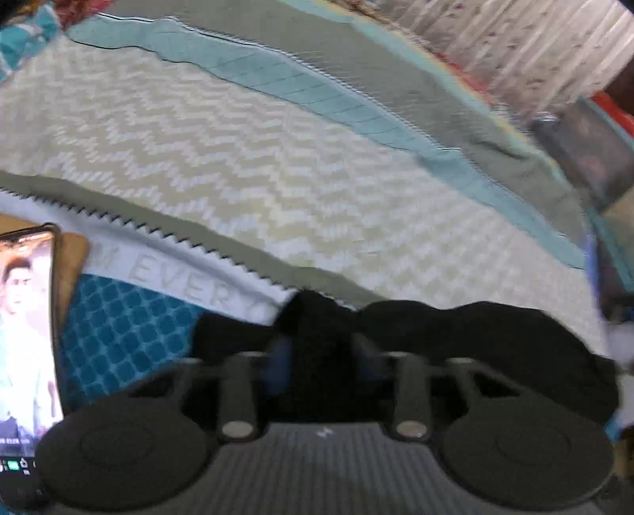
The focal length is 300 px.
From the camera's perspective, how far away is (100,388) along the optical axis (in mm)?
108

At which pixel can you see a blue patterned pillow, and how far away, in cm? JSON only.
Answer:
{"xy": [127, 333], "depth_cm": 12.8}

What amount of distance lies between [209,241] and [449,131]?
508mm

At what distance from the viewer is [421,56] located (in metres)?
0.538

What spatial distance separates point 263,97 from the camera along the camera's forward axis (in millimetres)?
331

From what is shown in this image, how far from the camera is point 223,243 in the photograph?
0.179 meters

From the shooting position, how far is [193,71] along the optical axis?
29.3 cm

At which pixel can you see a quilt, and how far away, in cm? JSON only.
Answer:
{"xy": [238, 159], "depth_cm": 23.7}

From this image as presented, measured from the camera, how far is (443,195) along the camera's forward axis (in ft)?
1.357

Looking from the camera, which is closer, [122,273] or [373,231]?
[122,273]

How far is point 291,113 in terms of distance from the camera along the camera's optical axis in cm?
33.3

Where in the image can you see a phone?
(24, 337)

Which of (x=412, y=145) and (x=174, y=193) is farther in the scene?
(x=412, y=145)

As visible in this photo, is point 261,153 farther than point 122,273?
Yes

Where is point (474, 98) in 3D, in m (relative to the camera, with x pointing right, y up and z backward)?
(0.385, 0.446, -0.592)

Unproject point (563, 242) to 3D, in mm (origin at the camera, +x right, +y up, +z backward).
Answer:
(656, 82, -613)

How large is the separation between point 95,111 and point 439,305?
38.9 centimetres

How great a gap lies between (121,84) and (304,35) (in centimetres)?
31.6

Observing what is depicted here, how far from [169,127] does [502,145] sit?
0.663m

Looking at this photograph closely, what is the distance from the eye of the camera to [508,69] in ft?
3.031
